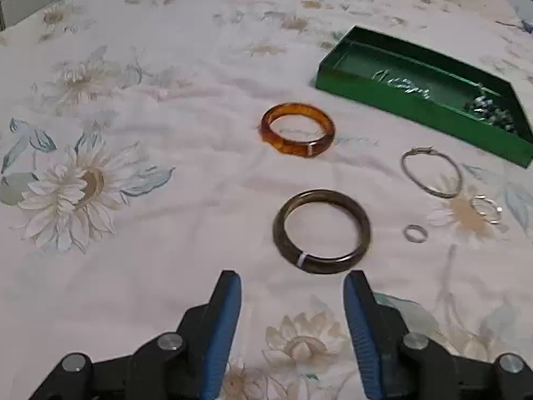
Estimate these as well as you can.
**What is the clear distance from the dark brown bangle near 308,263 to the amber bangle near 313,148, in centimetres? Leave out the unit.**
5

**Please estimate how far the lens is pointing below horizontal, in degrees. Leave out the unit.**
49

